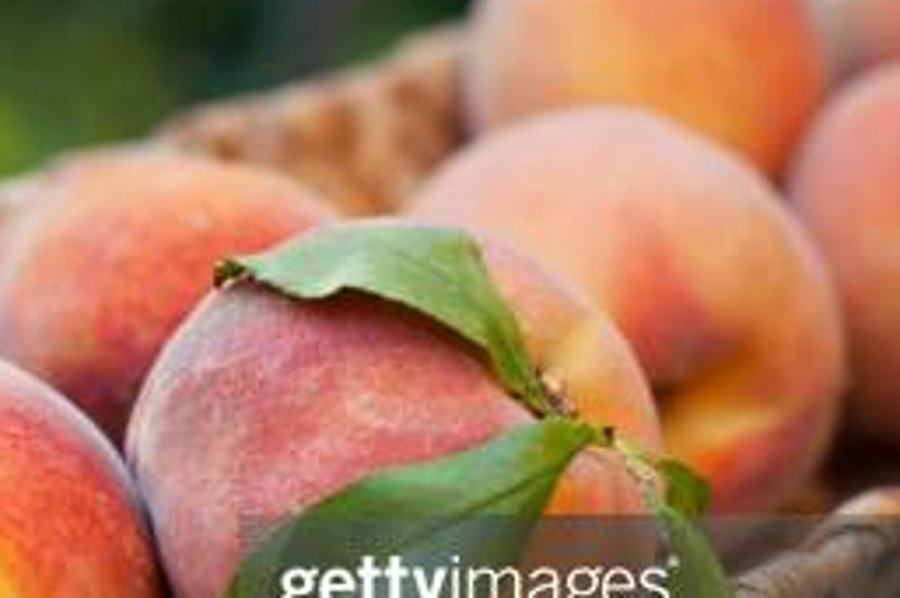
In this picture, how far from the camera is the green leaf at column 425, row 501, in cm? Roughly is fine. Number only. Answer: 49
